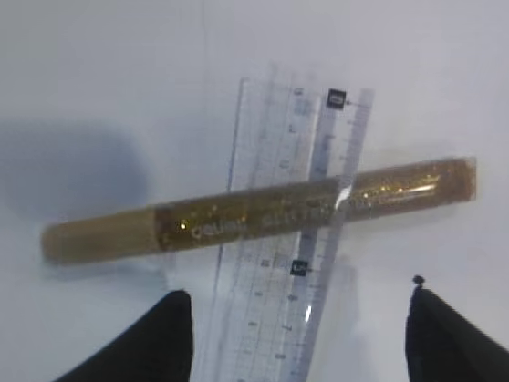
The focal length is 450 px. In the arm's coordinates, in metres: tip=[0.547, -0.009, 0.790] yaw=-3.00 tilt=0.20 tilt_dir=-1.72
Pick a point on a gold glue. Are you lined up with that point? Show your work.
Gold glue: pixel (264, 218)
Where the gripper would land: (294, 286)
Error right in the picture ~ -0.010 m
Error up in the picture ~ 0.025 m
Picture right, in the arm's axes = (cos(yaw), sin(yaw)) = (cos(-3.00), sin(-3.00)) = (-0.990, -0.141)
Picture up, in the arm's axes = (-sin(yaw), cos(yaw)) = (0.141, -0.990)
Move = error right * picture right + error up * picture up = -0.010 * (-0.990, -0.141) + 0.025 * (0.141, -0.990) = (0.013, -0.023) m
Goal = tip + move = (0.547, -0.009) + (0.013, -0.023) = (0.560, -0.032) m
Distance to move = sqrt(0.013**2 + (-0.023)**2) = 0.026 m
Lined up (within 0.02 m)? 0.026 >= 0.02, so no
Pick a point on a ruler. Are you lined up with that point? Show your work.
Ruler: pixel (274, 345)
Where the gripper would land: (294, 286)
Error right in the picture ~ -0.007 m
Error up in the picture ~ -0.020 m
Picture right, in the arm's axes = (cos(yaw), sin(yaw)) = (cos(-3.00), sin(-3.00)) = (-0.990, -0.141)
Picture up, in the arm's axes = (-sin(yaw), cos(yaw)) = (0.141, -0.990)
Move = error right * picture right + error up * picture up = -0.007 * (-0.990, -0.141) + (-0.020) * (0.141, -0.990) = (0.004, 0.021) m
Goal = tip + move = (0.547, -0.009) + (0.004, 0.021) = (0.551, 0.012) m
Distance to move = sqrt(0.004**2 + 0.021**2) = 0.021 m
Lined up (within 0.02 m)? 0.021 >= 0.02, so no
